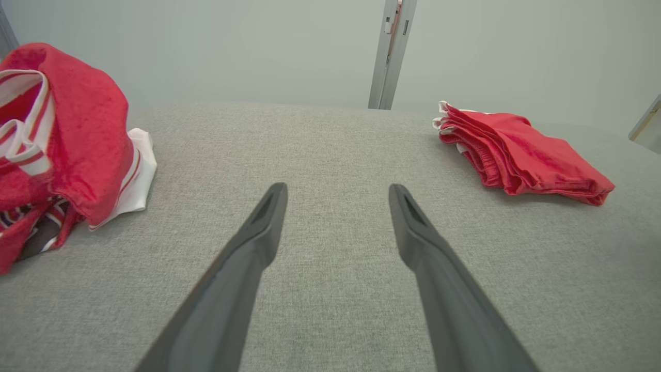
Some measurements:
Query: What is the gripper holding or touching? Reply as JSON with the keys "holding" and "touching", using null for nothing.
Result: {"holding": null, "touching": null}
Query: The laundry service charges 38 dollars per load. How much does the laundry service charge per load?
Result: The laundry service charges 38 dollars per load.
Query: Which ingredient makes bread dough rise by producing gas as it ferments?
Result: Yeast
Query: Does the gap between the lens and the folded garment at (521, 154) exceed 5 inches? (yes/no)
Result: Yes.
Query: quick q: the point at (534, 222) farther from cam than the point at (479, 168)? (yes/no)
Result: No.
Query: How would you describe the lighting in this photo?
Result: Bright, soft and even
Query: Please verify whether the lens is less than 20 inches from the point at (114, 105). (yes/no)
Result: Yes.
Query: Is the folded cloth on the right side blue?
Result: No, the folded cloth on the right is red.
